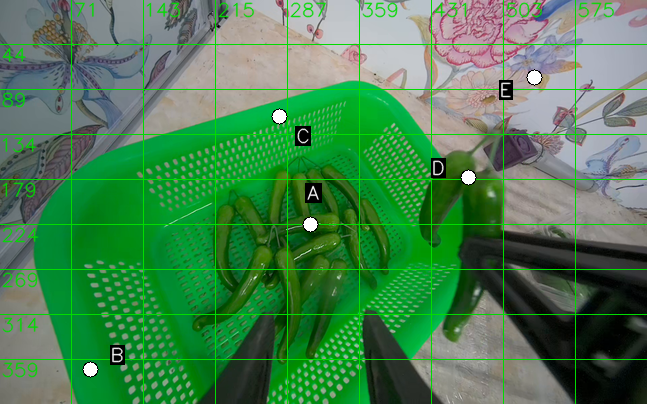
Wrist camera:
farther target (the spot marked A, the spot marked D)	The spot marked A
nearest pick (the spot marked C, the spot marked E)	The spot marked C
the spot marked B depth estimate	14 centimetres
